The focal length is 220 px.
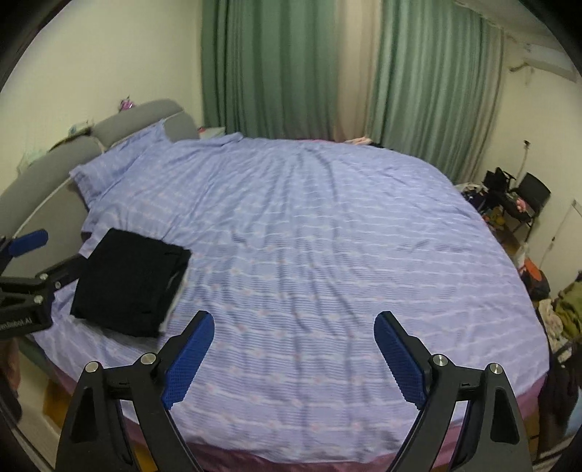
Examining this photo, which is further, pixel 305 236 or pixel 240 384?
pixel 305 236

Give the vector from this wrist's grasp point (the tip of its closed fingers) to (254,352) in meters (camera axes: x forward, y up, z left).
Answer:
(0.301, -0.177, 0.085)

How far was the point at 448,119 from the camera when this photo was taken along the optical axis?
1.729 m

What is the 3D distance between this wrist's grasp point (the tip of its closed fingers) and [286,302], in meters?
0.397

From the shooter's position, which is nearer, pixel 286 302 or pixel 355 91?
pixel 286 302

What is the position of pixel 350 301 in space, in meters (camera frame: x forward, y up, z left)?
(0.517, -0.122, -0.134)

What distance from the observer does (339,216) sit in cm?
75.1

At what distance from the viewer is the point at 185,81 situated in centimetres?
153.6

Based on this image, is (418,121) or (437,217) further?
(418,121)

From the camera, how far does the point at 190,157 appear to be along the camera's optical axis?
0.942 m

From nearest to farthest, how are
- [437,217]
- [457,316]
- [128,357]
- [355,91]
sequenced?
[128,357] < [457,316] < [437,217] < [355,91]

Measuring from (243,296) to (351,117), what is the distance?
2.120 metres

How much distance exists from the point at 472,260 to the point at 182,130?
1.816 m

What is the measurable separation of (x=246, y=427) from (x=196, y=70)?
273.0cm

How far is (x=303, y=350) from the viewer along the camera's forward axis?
43.6cm

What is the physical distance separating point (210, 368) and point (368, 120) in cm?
237.0

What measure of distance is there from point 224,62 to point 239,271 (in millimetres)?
2225

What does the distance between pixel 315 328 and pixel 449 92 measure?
267.0 centimetres

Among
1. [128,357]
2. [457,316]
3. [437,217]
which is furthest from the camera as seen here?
[437,217]

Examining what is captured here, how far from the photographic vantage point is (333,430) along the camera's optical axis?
31.2 cm

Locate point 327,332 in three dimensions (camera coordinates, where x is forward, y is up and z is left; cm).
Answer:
(46.5, -17.9, -7.2)

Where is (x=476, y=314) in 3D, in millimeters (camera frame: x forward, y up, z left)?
(475, -187, -529)

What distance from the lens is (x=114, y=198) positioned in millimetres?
621

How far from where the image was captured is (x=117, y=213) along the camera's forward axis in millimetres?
592

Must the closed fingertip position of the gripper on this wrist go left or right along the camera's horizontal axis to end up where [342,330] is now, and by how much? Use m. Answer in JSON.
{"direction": "right", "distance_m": 0.104}

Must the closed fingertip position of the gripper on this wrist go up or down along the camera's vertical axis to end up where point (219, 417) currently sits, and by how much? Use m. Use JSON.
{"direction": "down", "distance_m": 0.277}

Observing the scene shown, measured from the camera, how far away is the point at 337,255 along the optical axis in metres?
0.620
